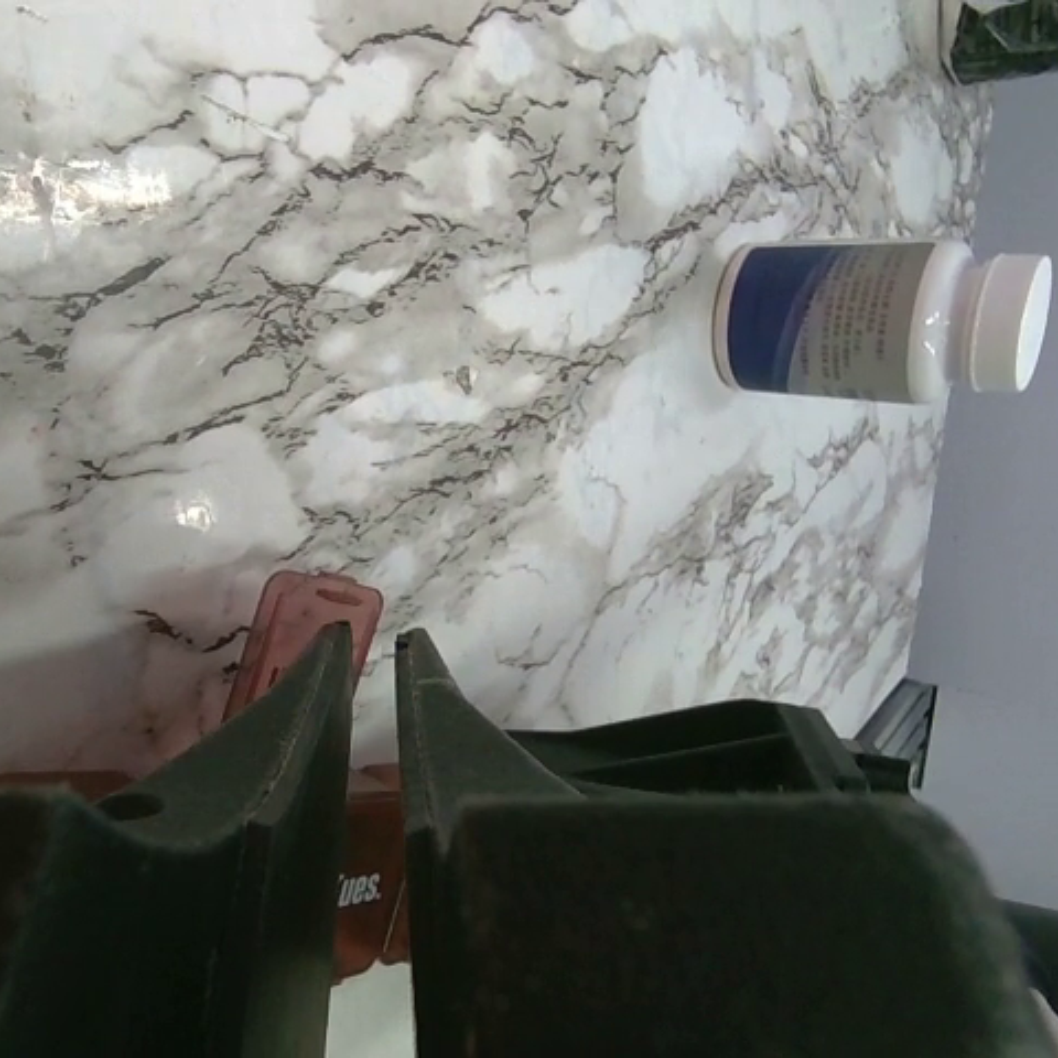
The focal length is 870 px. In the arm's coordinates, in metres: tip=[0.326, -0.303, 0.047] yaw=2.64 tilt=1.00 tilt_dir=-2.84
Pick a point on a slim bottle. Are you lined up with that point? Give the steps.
Slim bottle: at (860, 320)
Where the gripper would land if lowered vertically: (277, 617)
Offset right in the image: about 0.188 m
Offset up in the image: about 0.057 m
Image right, in the arm's axes = (cos(yaw), sin(yaw)) = (cos(2.64), sin(2.64)) = (-0.877, 0.481)
Image up, in the arm's axes = (-sin(yaw), cos(yaw)) = (-0.481, -0.877)
Move = offset right * image right + offset up * image up = 0.188 * (-0.877, 0.481) + 0.057 * (-0.481, -0.877) = (-0.192, 0.040) m
Target = tip + move = (0.326, -0.303) + (-0.192, 0.040) = (0.134, -0.263) m
Distance to move = sqrt((-0.192)^2 + 0.040^2) = 0.196 m
Lined up (within 0.02 m)? 0.196 >= 0.02, so no
